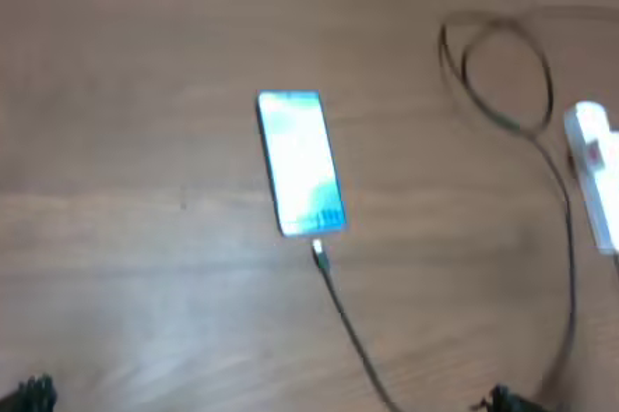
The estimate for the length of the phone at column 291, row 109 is 168 millimetres.
